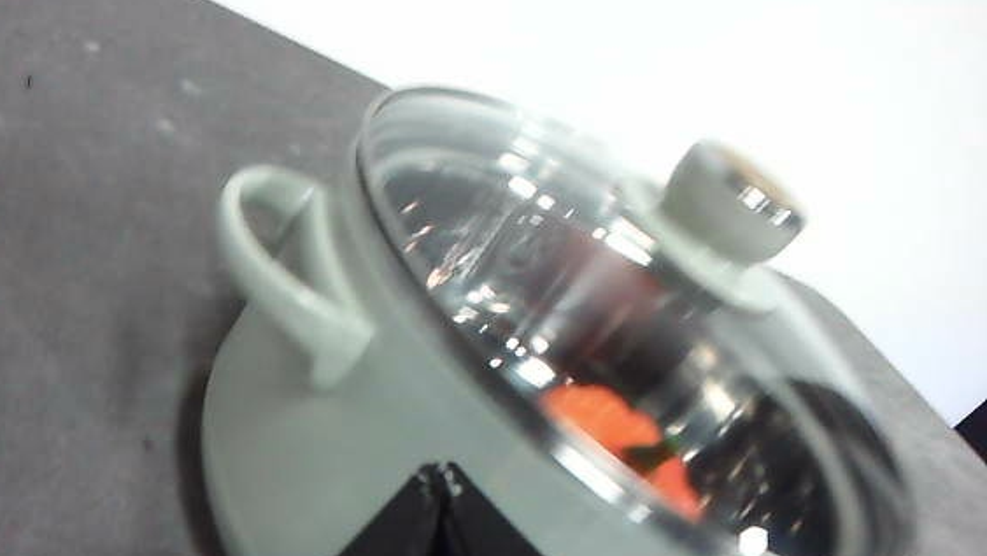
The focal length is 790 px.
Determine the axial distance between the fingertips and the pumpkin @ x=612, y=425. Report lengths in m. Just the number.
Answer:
0.151
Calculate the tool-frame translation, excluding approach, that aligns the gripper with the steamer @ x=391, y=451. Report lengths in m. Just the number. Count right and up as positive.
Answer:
[-0.013, -0.035]
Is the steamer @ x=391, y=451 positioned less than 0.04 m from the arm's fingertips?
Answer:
nope
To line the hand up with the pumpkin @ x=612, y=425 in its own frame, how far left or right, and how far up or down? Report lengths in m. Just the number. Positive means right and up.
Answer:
[0.065, -0.066]
